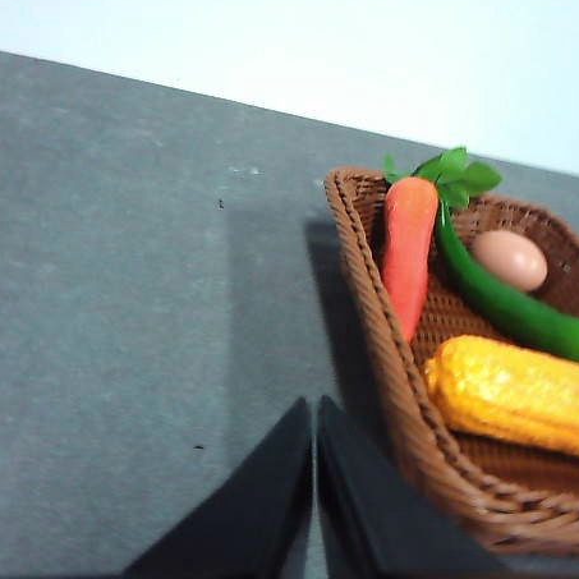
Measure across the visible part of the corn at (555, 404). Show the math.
Real size ≈ 4.5 cm
Edge pixels: (544, 449), (566, 361)
Size in pixels = √((566 − 544)² + (449 − 361)²) = 91 px
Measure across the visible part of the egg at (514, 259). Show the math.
Real size ≈ 5.8 cm
Edge pixels: (479, 234), (545, 280)
Size in pixels = √((545 − 479)² + (280 − 234)²) = 80 px
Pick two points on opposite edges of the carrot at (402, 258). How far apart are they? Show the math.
Real size ≈ 3.0 cm
Edge pixels: (384, 257), (429, 260)
Size in pixels = √((429 − 384)² + (260 − 257)²) = 45 px
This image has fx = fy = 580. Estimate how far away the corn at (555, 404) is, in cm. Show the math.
Depth = focal length × real size / size in pixels = 580 × 4.5 / 91 = 28.7 cm
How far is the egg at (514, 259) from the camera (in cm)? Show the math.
Depth = focal length × real size / size in pixels = 580 × 5.8 / 80 = 42.0 cm
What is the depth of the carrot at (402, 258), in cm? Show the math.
Depth = focal length × real size / size in pixels = 580 × 3.0 / 45 = 38.7 cm
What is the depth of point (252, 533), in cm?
7.4
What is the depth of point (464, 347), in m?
0.285
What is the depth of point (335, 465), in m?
0.092
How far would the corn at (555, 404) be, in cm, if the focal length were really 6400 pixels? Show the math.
Depth = focal length × real size / size in pixels = 6400 × 4.5 / 91 = 316.5 cm
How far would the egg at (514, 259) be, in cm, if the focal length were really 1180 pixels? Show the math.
Depth = focal length × real size / size in pixels = 1180 × 5.8 / 80 = 85.5 cm
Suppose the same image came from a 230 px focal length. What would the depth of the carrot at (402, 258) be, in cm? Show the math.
Depth = focal length × real size / size in pixels = 230 × 3.0 / 45 = 15.3 cm
